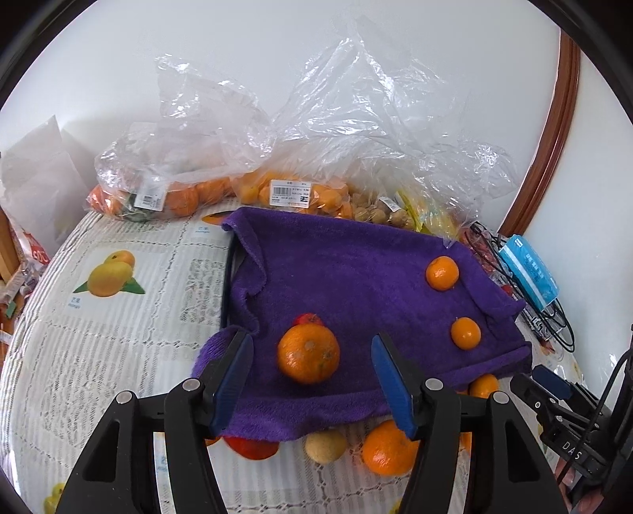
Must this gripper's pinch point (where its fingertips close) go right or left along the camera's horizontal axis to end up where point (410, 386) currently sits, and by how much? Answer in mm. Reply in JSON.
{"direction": "right", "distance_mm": 35}

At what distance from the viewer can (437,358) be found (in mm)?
204

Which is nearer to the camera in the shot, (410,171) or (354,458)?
(354,458)

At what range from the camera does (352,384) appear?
17.0cm

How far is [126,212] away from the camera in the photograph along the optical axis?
22.6 centimetres

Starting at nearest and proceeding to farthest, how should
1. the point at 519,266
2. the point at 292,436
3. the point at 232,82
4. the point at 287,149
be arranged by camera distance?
the point at 292,436
the point at 232,82
the point at 287,149
the point at 519,266

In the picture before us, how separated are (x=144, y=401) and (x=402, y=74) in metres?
0.397

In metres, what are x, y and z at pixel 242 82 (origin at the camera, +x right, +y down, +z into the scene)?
(-0.112, -0.308, 0.289)

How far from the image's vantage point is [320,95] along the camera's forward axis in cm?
18.6

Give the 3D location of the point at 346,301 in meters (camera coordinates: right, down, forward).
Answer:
(0.033, 0.026, 0.232)

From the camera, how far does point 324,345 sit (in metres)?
0.148

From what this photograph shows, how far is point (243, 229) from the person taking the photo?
231 mm

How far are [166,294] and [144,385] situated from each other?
0.086 meters

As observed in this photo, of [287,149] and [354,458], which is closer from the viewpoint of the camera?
[354,458]

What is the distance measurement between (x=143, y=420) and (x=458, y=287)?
356 mm

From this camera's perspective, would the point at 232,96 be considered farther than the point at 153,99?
No

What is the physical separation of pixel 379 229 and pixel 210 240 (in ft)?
0.668

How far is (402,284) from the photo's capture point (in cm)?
27.2

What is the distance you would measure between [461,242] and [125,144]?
1.688 feet

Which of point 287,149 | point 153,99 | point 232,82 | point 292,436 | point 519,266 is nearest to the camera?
point 292,436

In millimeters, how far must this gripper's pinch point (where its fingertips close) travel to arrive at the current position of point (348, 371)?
68

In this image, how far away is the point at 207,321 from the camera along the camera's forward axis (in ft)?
0.600

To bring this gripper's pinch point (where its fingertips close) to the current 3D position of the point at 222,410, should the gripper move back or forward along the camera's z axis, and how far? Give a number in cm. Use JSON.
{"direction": "back", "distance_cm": 6.2}

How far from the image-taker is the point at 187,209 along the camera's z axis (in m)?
0.268

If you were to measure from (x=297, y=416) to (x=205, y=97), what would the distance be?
265mm

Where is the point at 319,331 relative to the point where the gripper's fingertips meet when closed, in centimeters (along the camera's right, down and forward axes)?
(0.5, 0.2, 2.3)

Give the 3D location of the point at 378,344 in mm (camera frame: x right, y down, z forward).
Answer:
(30, 31, 104)
